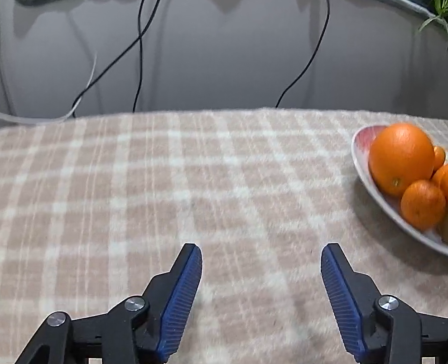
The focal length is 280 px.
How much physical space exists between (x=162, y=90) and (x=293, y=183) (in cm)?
29.0

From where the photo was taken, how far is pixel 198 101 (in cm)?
45.7

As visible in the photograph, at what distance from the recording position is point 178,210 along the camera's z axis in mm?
199

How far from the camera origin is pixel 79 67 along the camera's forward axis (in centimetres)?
35.4

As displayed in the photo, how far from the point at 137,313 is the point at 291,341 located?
10.3cm

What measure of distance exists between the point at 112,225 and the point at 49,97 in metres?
0.321

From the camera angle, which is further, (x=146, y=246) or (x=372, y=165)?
(x=372, y=165)

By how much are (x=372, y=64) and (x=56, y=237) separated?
1.943 ft

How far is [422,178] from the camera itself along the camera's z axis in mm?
191

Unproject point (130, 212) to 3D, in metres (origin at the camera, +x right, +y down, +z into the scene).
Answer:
(-0.067, 0.022, 0.191)

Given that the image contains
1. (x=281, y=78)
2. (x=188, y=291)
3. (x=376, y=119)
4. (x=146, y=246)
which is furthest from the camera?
(x=281, y=78)

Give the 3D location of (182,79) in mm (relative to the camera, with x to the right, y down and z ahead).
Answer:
(-70, -162, 421)

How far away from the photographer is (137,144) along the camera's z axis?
0.795 ft

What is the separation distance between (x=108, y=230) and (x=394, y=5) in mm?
574

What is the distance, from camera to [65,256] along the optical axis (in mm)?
158

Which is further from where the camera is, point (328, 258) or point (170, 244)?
point (170, 244)

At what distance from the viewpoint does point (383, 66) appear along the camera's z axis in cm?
48.4

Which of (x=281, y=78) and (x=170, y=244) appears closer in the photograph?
(x=170, y=244)

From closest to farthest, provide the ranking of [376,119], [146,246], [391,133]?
[146,246], [391,133], [376,119]

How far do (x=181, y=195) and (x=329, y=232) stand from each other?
116 mm

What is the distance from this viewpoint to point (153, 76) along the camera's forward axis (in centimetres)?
40.6

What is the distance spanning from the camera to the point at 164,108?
451 millimetres

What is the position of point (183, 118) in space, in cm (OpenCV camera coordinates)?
(-4.3, -6.6, 28.3)
